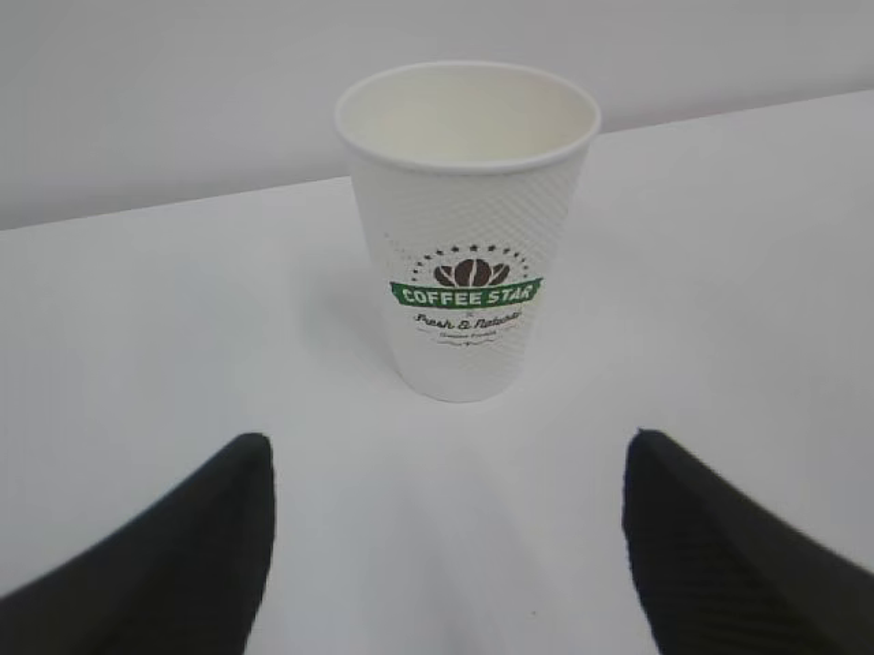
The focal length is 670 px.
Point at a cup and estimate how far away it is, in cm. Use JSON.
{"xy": [469, 225], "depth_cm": 22.3}
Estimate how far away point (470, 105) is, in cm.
27.2
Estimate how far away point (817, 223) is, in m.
0.41
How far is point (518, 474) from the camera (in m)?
0.26
